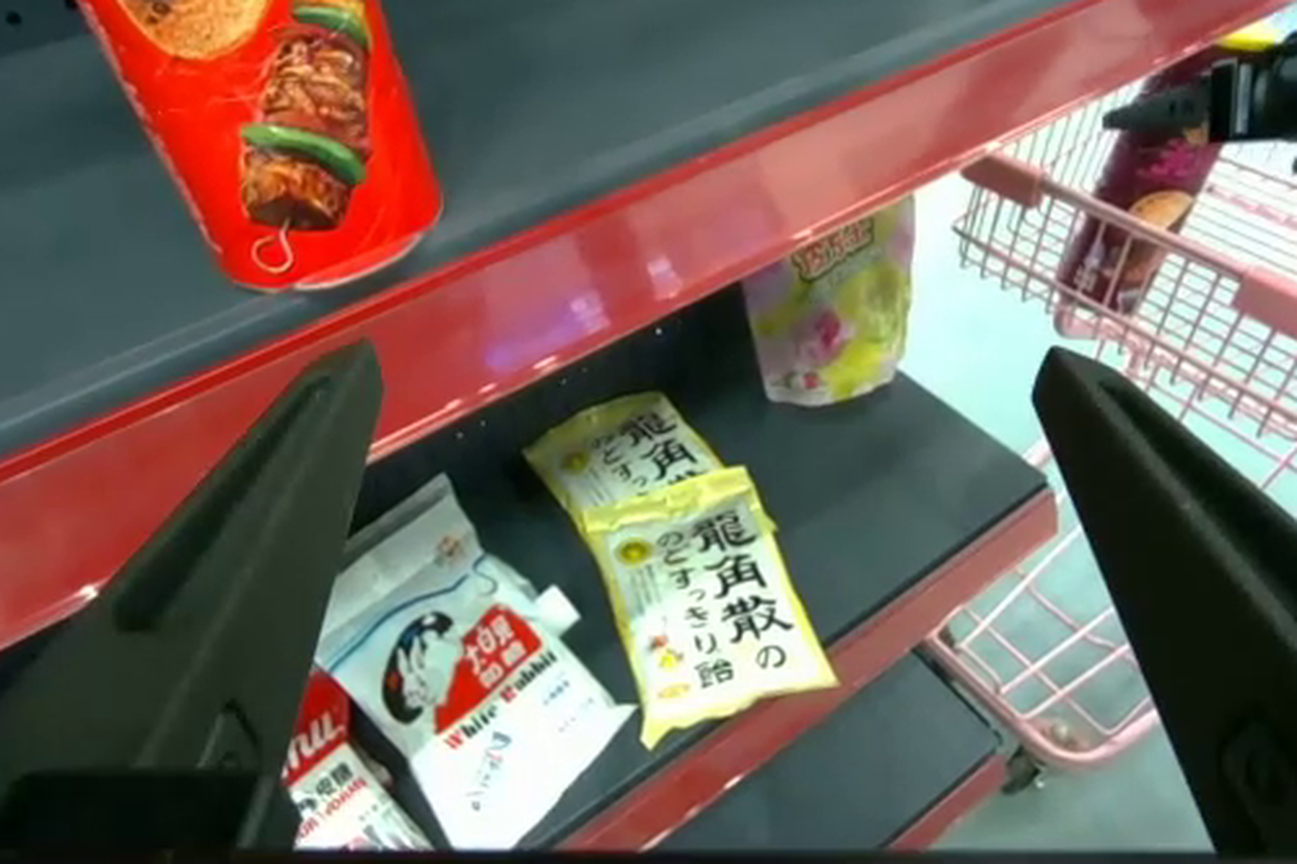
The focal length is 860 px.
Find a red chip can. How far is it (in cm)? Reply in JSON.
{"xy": [232, 11], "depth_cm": 18.3}
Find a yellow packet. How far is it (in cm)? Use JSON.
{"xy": [717, 634], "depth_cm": 58.4}
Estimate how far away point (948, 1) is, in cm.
32.5
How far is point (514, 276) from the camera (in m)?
0.246
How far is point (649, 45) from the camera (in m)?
0.327
